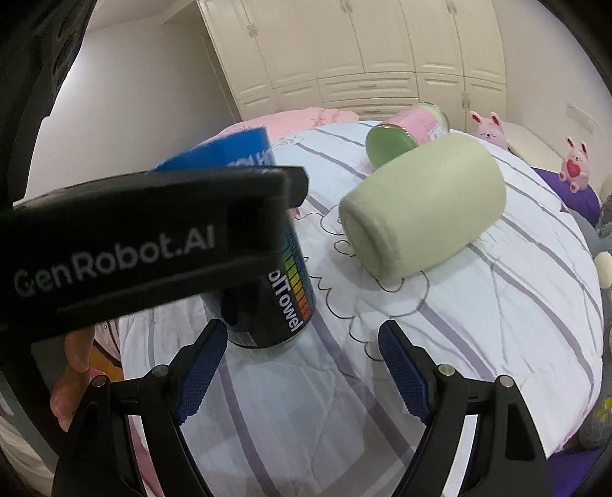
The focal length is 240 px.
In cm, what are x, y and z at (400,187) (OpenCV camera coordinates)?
(5.2, -4.0, 11.3)

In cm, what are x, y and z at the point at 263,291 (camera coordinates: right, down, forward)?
(-1.7, 1.3, 10.3)

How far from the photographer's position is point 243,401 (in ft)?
0.375

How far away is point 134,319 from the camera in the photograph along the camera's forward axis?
17.9 centimetres

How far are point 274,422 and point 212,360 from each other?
0.048 meters

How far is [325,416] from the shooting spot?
100mm

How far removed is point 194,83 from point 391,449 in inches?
137.51

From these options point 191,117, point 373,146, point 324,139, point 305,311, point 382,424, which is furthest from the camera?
point 191,117

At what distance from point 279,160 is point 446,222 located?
0.916 ft

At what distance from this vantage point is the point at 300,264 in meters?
0.118

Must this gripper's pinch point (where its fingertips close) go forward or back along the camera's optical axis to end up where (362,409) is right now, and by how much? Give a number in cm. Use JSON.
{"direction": "back", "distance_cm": 3.2}

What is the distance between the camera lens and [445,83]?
3.664 ft

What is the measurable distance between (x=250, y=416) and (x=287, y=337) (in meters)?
0.051

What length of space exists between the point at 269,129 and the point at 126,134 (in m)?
1.737

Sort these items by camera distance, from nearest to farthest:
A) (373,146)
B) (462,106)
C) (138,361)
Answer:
(138,361) → (373,146) → (462,106)

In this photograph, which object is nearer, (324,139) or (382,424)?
(382,424)

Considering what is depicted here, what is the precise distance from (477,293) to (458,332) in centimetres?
3.3

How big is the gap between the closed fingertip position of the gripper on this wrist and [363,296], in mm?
43

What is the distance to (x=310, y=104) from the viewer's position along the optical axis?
1.642 metres

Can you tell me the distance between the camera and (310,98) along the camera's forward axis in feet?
5.245

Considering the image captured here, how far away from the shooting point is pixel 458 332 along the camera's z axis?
0.108 metres

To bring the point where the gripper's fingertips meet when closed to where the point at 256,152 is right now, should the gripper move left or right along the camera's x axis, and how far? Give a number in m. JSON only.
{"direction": "left", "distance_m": 0.018}

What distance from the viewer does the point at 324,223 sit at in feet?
0.665

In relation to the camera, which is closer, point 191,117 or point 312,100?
point 312,100

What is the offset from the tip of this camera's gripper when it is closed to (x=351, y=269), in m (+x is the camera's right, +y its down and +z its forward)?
(0.033, -0.031, 0.032)

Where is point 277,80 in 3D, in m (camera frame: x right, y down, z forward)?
(-0.200, -1.503, 1.528)

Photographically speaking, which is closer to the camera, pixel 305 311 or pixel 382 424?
pixel 382 424
